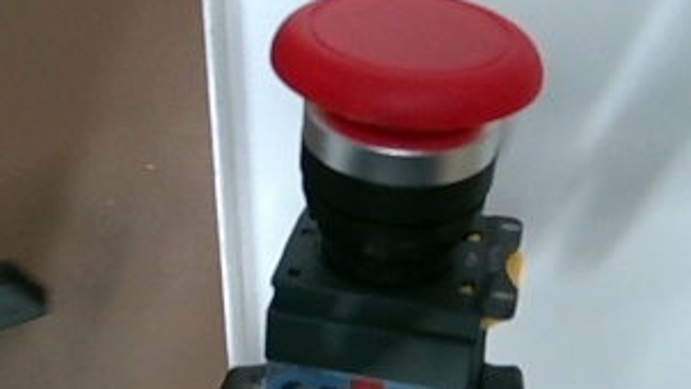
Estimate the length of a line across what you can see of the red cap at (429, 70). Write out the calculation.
Actual size ≈ 3.9 cm
Edge pixels: (274, 54), (540, 83)
Apparent size = sqrt((540 - 274)^2 + (83 - 54)^2) = 268 px
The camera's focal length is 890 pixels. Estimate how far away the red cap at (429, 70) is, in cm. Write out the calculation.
Distance = focal length * actual size / apparent size = 890 * 3.9 / 268 = 13.0 cm
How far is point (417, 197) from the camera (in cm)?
12.9
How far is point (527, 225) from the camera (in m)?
0.269
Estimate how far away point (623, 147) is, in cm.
25.8
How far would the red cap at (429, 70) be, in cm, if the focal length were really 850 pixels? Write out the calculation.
Distance = focal length * actual size / apparent size = 850 * 3.9 / 268 = 12.4 cm
